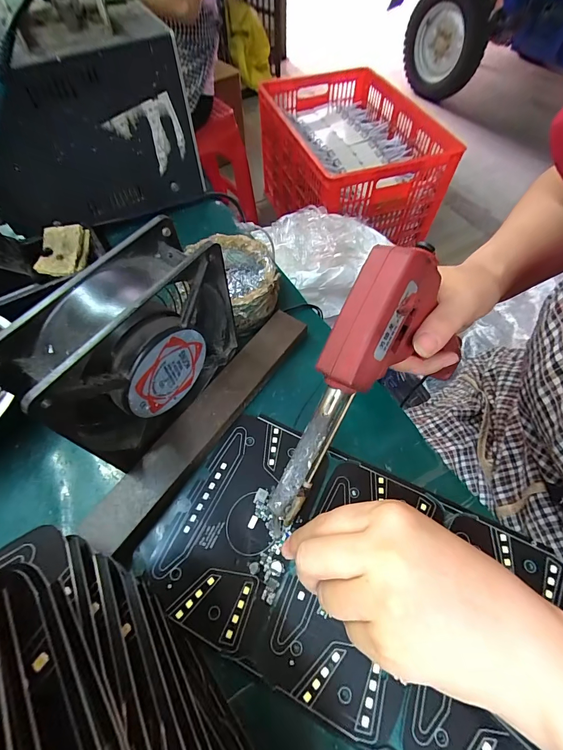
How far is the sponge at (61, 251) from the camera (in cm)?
30.5
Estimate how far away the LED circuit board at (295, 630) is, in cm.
20.7
